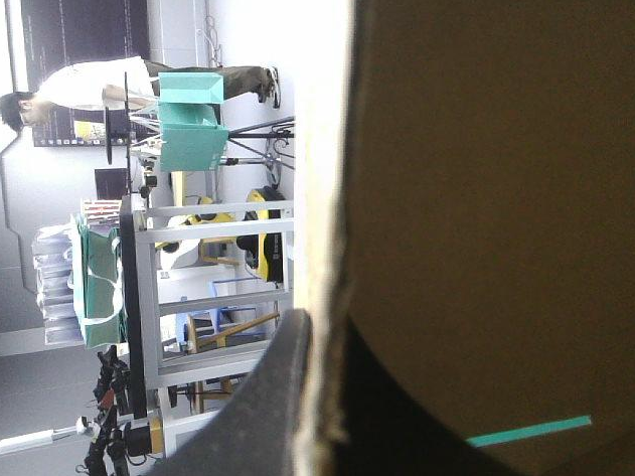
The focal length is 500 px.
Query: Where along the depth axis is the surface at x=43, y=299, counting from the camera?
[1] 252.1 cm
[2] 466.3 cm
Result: [1] 252.1 cm
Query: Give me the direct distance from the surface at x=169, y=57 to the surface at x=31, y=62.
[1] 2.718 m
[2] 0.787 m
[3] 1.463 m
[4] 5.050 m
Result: [3] 1.463 m
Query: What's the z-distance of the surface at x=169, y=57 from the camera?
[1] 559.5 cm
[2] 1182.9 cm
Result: [1] 559.5 cm
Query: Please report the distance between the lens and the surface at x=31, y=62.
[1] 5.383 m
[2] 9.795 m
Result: [1] 5.383 m
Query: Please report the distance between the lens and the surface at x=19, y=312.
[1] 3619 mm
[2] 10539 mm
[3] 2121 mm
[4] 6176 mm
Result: [4] 6176 mm
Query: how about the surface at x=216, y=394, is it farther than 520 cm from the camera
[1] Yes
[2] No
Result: [2] No
